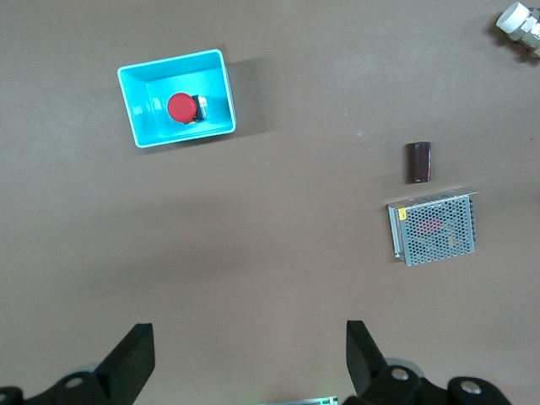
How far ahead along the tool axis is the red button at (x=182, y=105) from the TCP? roughly 0.284 m
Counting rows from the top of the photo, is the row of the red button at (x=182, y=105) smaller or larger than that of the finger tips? smaller
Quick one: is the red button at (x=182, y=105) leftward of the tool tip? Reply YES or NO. YES
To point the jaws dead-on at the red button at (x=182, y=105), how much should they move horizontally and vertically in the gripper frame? 0.109 m left, then 0.171 m up
